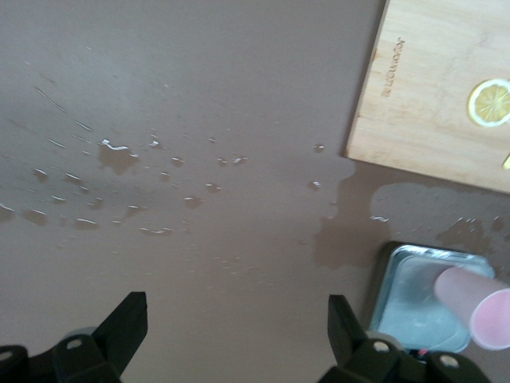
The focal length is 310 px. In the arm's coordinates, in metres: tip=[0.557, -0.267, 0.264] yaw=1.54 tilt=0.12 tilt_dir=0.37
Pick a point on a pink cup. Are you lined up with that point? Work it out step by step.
Pink cup: pixel (476, 298)
Where the gripper would land: (240, 201)
Offset right in the image ≈ 0.267 m
Offset up in the image ≈ -0.097 m
Image right, in the arm's axes = (cos(yaw), sin(yaw)) = (cos(1.54), sin(1.54)) = (0.031, 1.000)
Image up, in the arm's axes = (-sin(yaw), cos(yaw)) = (-1.000, 0.031)
Move = offset right · image right + offset up · image up = 0.267 · (0.031, 1.000) + (-0.097) · (-1.000, 0.031) = (0.105, 0.264) m
New position = tip + move = (0.557, -0.267) + (0.105, 0.264) = (0.662, -0.003) m
Distance to move = √(0.105² + 0.264²) = 0.284 m
Lined up (within 0.02 m)? 0.284 ≥ 0.02, so no
